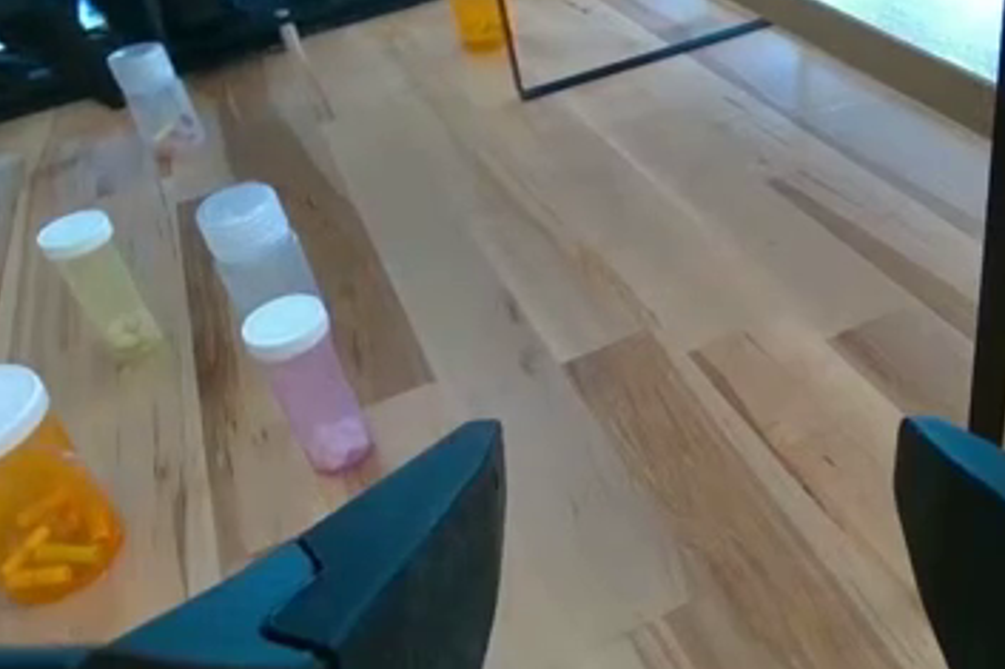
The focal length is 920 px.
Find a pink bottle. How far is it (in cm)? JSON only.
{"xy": [288, 323], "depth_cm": 29.4}
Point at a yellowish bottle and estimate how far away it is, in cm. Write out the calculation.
Location: (81, 251)
Edge pixels: (67, 217), (136, 355)
Size in the image = √((136 - 67)² + (355 - 217)²) = 154 px
True size ≈ 6.4 cm
Depth = focal length × true size / size in the image = 920 × 6.4 / 154 = 38.2 cm
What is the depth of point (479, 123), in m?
0.538
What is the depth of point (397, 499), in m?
0.082
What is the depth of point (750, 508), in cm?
28.8
